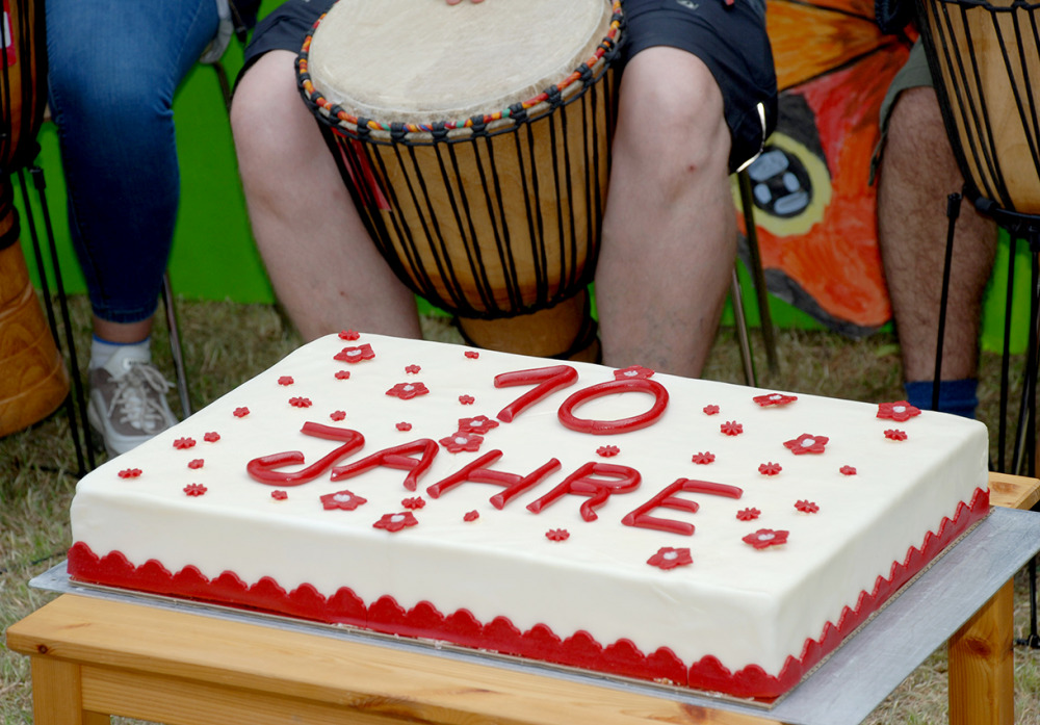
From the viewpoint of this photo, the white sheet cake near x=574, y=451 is 1.88 m away.
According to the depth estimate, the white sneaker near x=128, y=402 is 2.73 m from the camera.
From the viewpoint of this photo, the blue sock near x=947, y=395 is 2.54 m away.
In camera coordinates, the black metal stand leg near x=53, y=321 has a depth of 2.67 m.
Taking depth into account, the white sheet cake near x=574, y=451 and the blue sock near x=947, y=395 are 0.80 m apart.
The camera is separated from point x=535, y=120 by 2.16 m.
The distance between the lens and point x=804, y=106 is 2.97 m.
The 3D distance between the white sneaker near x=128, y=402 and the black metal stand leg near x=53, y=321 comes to 0.14 m.
